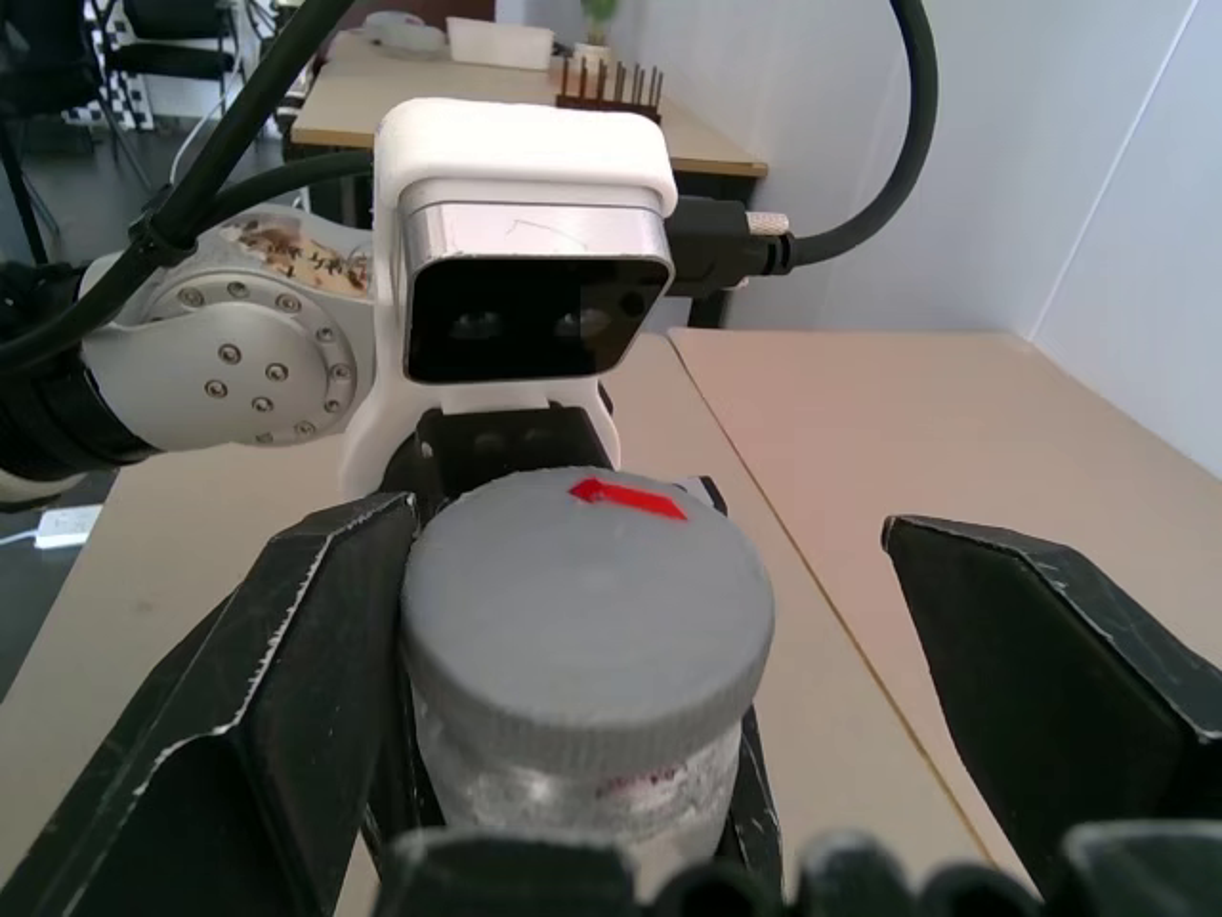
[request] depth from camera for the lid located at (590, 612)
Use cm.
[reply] About 8.7 centimeters.
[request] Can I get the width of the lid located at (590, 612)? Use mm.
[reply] About 43 millimeters.
